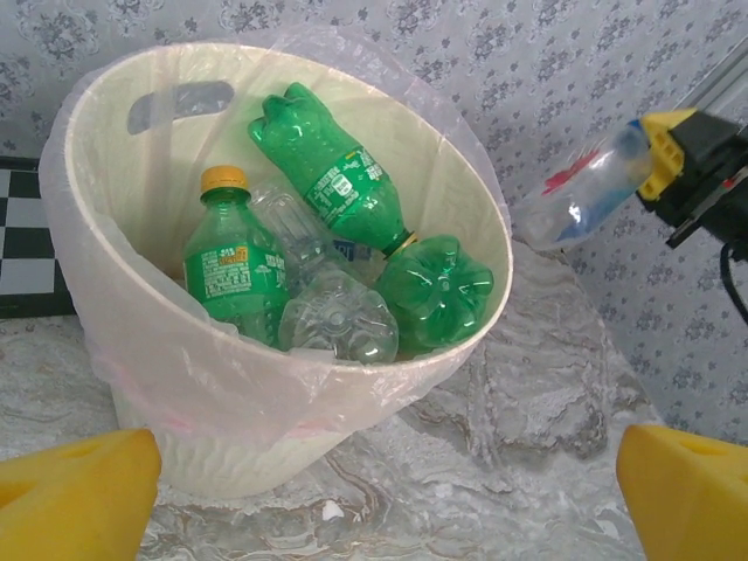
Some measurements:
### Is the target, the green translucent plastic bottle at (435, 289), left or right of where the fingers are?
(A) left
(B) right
(B)

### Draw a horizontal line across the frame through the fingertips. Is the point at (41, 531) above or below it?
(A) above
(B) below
(B)

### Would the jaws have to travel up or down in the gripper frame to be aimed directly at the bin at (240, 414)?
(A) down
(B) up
(A)

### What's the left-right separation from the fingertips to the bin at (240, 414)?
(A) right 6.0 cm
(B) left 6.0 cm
(B)

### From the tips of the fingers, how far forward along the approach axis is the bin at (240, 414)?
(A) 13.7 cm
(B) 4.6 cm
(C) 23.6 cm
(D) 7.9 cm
(D)

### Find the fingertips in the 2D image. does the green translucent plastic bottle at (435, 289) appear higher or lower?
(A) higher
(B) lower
(A)

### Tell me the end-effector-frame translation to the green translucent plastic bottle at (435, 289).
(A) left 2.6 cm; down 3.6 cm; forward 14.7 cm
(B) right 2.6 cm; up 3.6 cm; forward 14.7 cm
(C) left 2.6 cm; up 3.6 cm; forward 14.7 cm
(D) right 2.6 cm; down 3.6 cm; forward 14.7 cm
(D)

